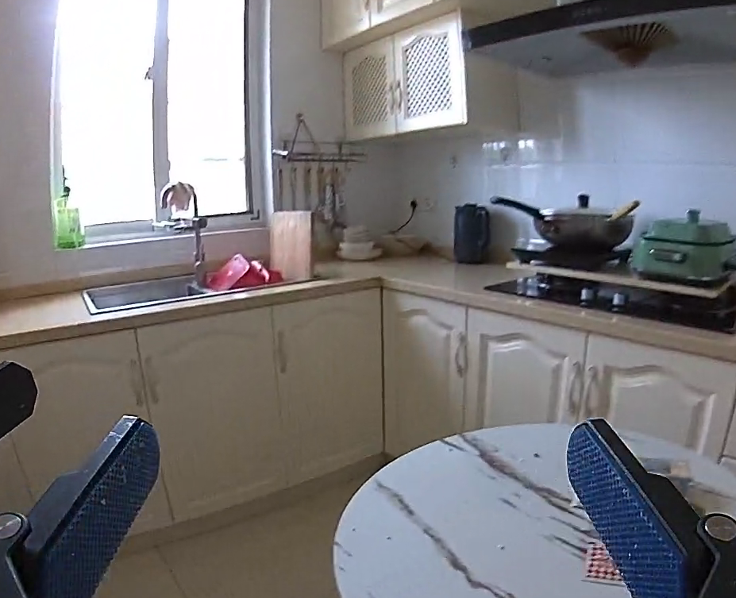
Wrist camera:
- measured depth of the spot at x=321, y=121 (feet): 7
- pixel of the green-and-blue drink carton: No green-and-blue drink carton in this image
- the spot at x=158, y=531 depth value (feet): 5
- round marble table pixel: x=468, y=548
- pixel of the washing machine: Can't see any washing machine
